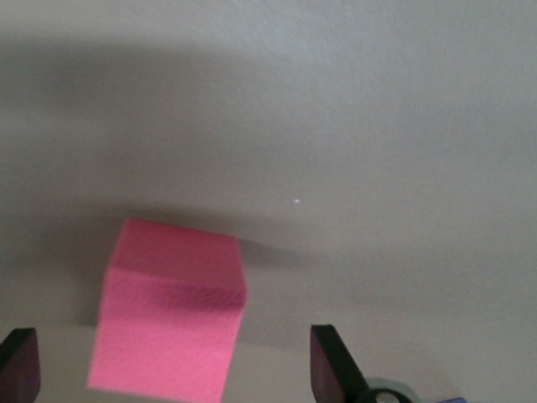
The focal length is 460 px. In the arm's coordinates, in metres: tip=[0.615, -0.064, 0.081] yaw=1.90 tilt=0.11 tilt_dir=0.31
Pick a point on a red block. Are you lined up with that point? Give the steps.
Red block: at (171, 312)
Spot straight below the gripper: (179, 289)
Error right in the image ~ -0.005 m
Error up in the image ~ -0.010 m
Image right, in the arm's axes = (cos(yaw), sin(yaw)) = (cos(1.90), sin(1.90)) = (-0.323, 0.946)
Image up, in the arm's axes = (-sin(yaw), cos(yaw)) = (-0.946, -0.323)
Move = error right * image right + error up * image up = -0.005 * (-0.323, 0.946) + (-0.010) * (-0.946, -0.323) = (0.011, -0.001) m
Target = tip + move = (0.615, -0.064) + (0.011, -0.001) = (0.626, -0.065) m
Distance to move = sqrt(0.011**2 + (-0.001)**2) = 0.011 m
Lined up (within 0.02 m)? 0.011 < 0.02, so yes
